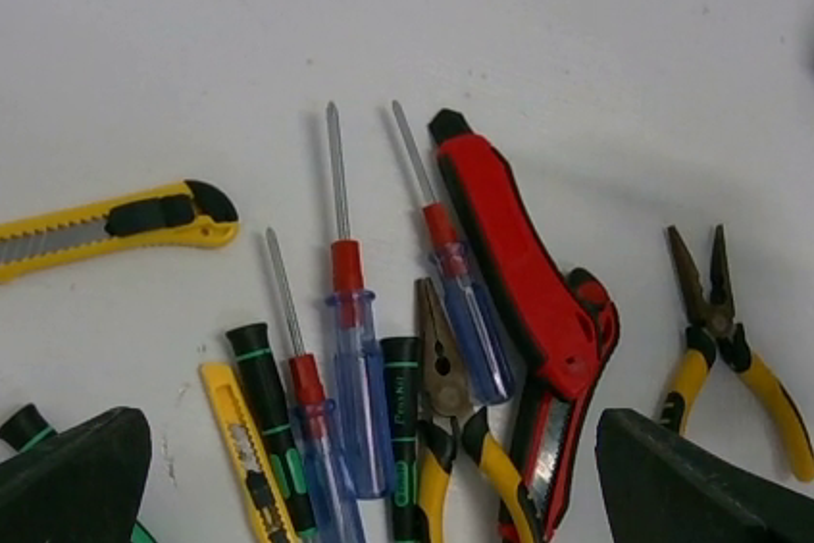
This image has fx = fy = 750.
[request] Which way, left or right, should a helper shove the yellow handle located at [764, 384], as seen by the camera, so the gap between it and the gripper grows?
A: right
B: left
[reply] A: right
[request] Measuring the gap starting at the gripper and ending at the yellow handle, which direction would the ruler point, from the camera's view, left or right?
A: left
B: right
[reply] B: right
